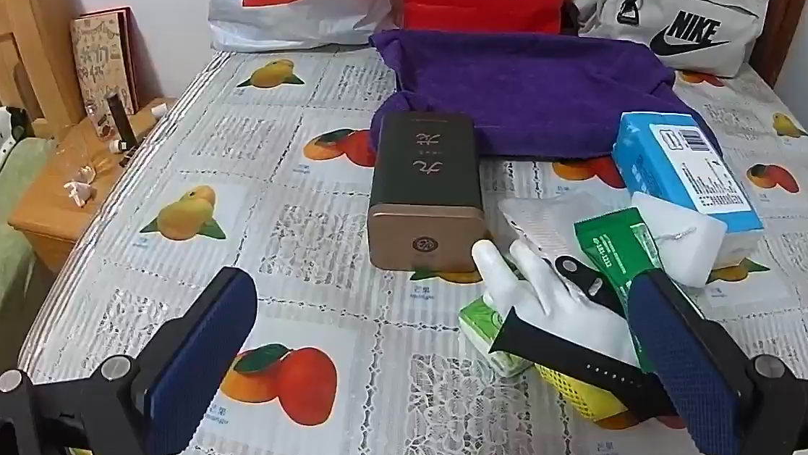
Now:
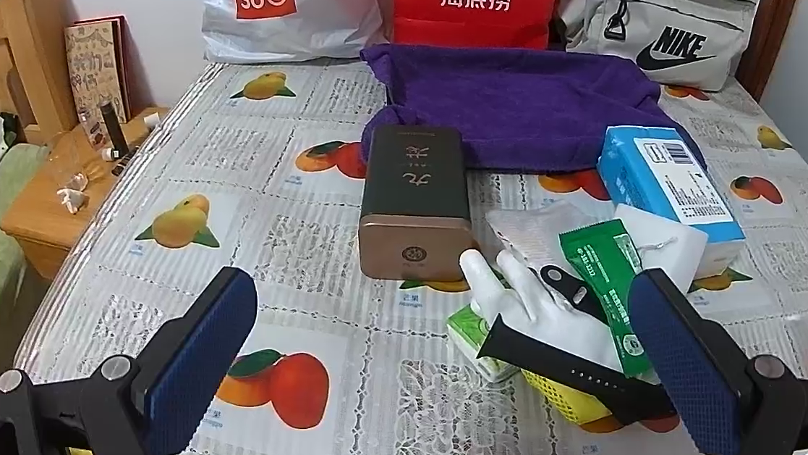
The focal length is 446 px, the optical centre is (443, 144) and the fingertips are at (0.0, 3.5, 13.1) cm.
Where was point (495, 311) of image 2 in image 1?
[508, 304]
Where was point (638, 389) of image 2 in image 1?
[653, 385]
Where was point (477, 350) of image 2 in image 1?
[489, 344]
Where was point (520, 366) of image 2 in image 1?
[534, 360]
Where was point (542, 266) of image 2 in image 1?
[557, 256]
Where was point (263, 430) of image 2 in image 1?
[270, 426]
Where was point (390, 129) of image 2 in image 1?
[401, 116]
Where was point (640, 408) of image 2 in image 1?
[655, 405]
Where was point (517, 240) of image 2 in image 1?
[531, 229]
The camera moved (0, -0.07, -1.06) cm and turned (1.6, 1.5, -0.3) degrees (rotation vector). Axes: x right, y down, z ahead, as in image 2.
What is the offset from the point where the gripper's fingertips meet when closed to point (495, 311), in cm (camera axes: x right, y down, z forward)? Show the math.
Match in image 1: (508, 304)
Lens distortion: small
Corrected for the turn = (508, 304) rotated by (-1.6, -1.5, 0.3) degrees = (496, 318)
Disparity in y = 318 - 311 = 7 px, too small to triangulate
Depth by eye: about 26.2 cm
Right of the camera: about 3.2 cm
Down from the camera: about 10.4 cm
From the fingertips = (right, down, depth) - fingertips = (3.2, 10.4, 26.2) - (0.0, 3.5, 13.1) = (3.2, 6.9, 13.1) cm
Between the fingers? no
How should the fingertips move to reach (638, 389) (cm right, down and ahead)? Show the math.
Match in image 1: (653, 385)
Lens distortion: noticeable, but triangulation still works here
Corrected for the turn = (653, 385) rotated by (-1.6, -1.5, 0.3) degrees = (641, 399)
Disparity in y = 399 - 389 = 10 px
Pixels from centre = 399 - 144 = 255 px
Depth = (focal length * move down - pixels from centre * move ahead) / disparity = (446 * (-0.07) - 255 * (-1.06)) / 10 = (-31.22 - (-270.3)) / 10 = 239.08 / 10 = 23.9 cm
Right of the camera: about 12.7 cm
Down from the camera: about 16.0 cm
From the fingertips = (right, down, depth) - fingertips = (12.7, 16.0, 23.9) - (0.0, 3.5, 13.1) = (12.7, 12.5, 10.8) cm
Between the fingers? no
